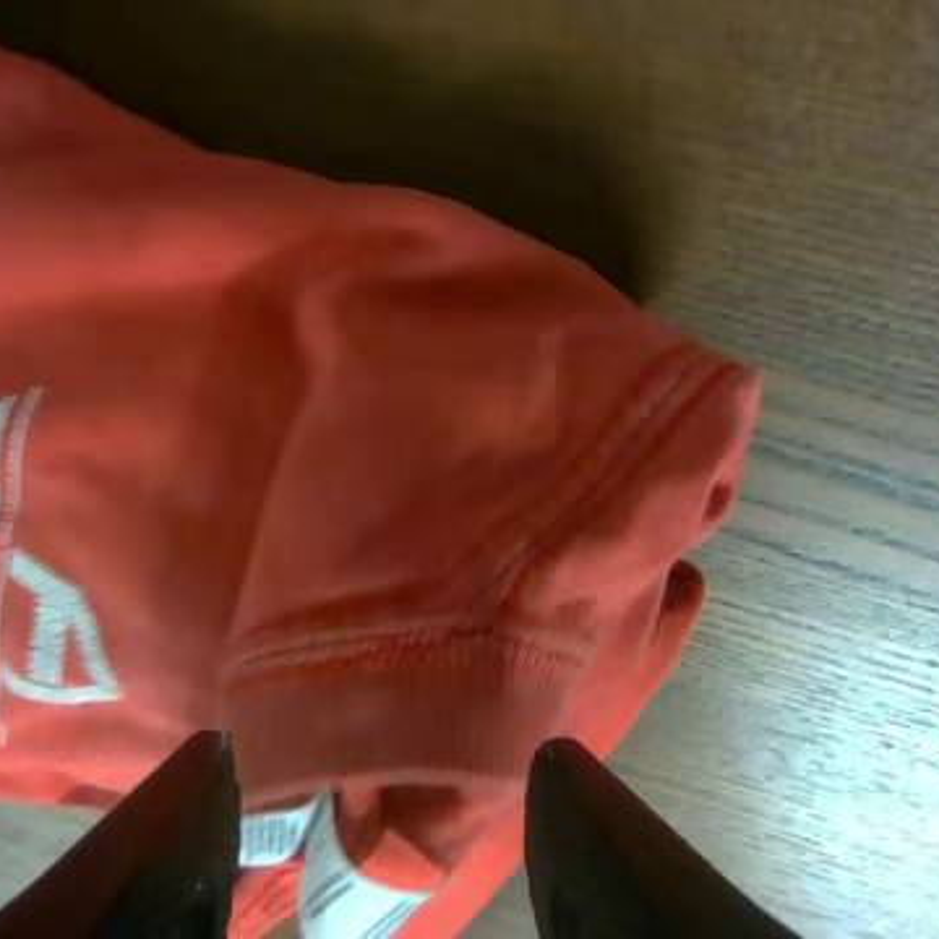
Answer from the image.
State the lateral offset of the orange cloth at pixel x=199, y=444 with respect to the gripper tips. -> 1.3 inches to the left.
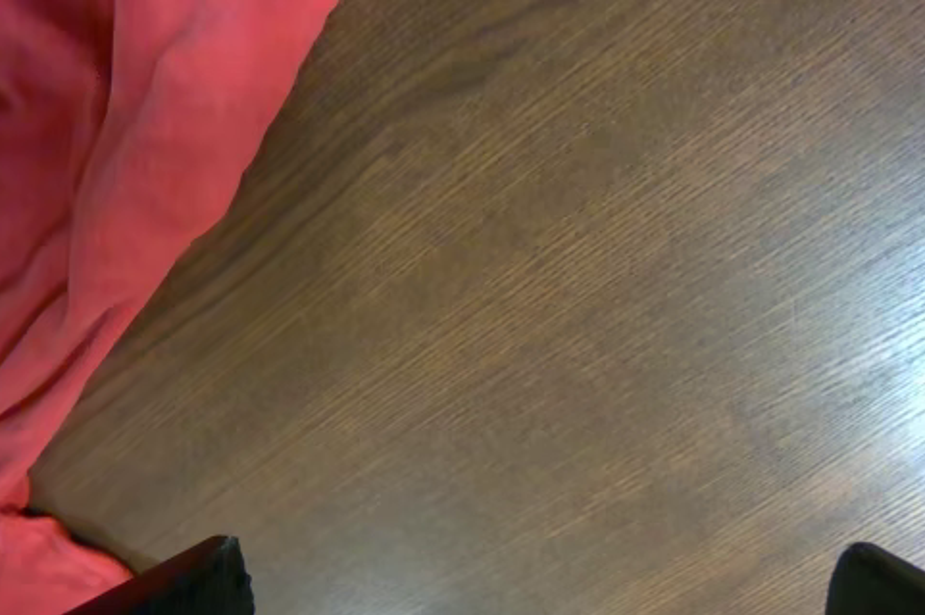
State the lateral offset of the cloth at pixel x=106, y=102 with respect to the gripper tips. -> 7.4 inches to the left.
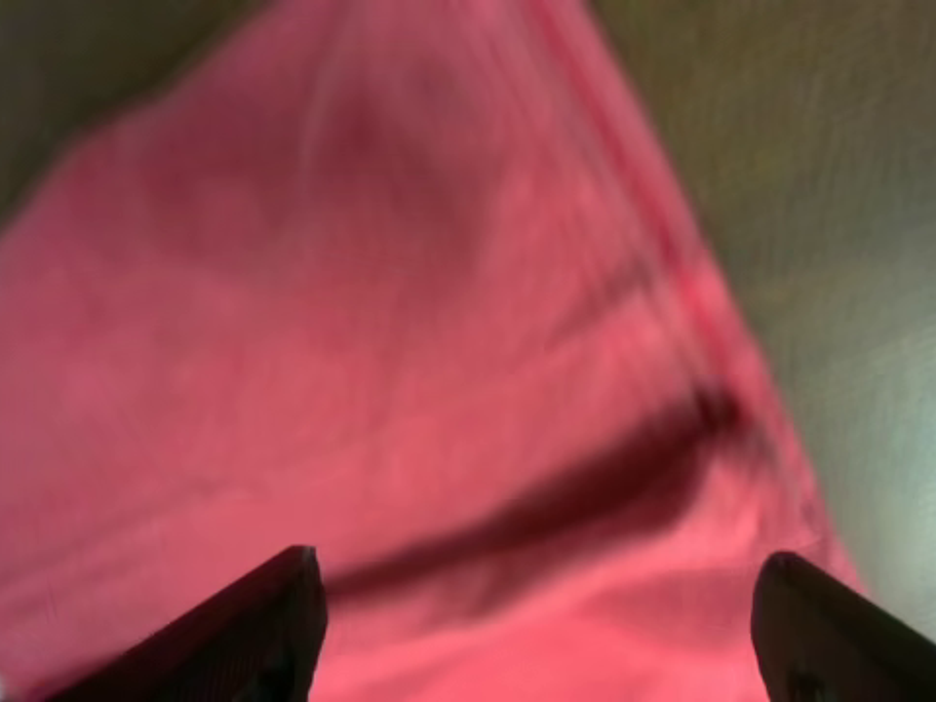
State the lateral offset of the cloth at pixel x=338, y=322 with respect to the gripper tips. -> 2.7 inches to the left.
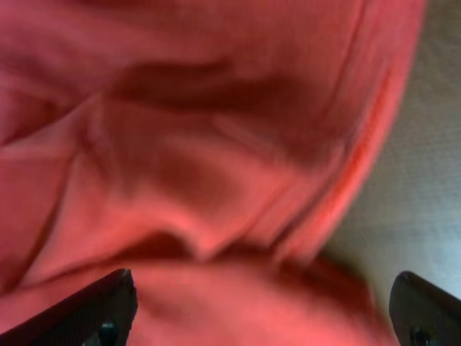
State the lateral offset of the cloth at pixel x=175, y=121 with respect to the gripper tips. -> 1.7 inches to the left.
